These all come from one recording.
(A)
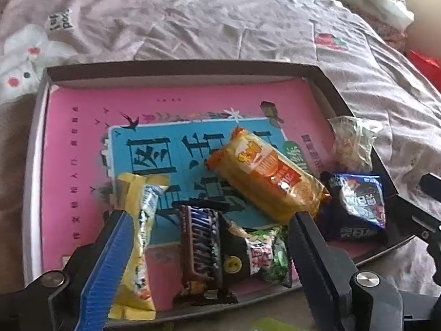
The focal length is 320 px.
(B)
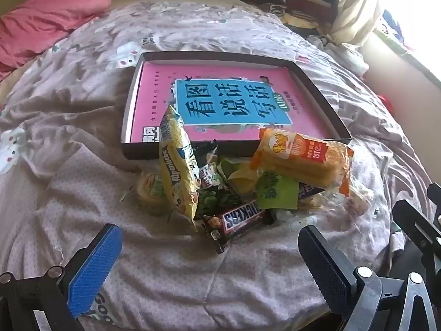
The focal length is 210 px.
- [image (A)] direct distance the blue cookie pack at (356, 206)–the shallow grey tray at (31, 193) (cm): 25
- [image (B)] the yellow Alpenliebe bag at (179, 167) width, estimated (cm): 3
